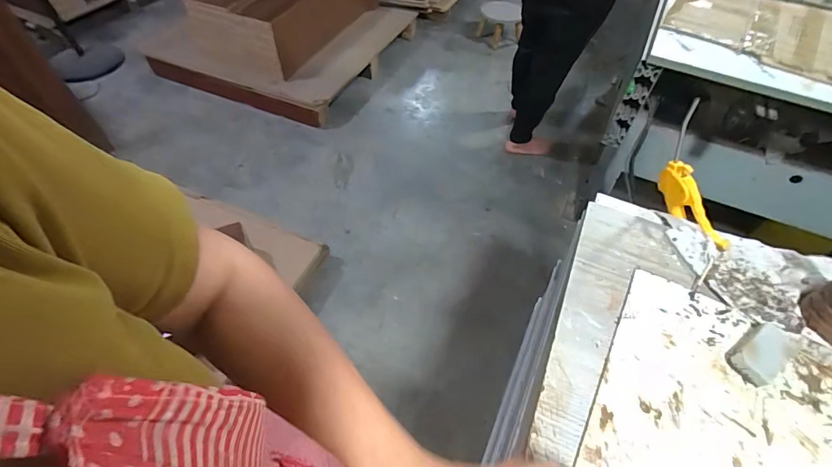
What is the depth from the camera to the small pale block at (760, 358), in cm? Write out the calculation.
Edges: (786, 332), (742, 378)
True span parallel to the image plane ≈ 6.7 cm
Apparent span = sqrt((786 - 742)^2 + (378 - 332)^2) = 64 px
Focal length ≈ 420 px
Distance = focal length * true span / apparent span = 420 * 6.7 / 64 = 44.0 cm
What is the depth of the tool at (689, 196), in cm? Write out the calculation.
Edges: (674, 160), (718, 250)
True span parallel to the image plane ≈ 13.7 cm
Apparent span = sqrt((718 - 674)^2 + (250 - 160)^2) = 100 px
Distance = focal length * true span / apparent span = 420 * 13.7 / 100 = 57.5 cm
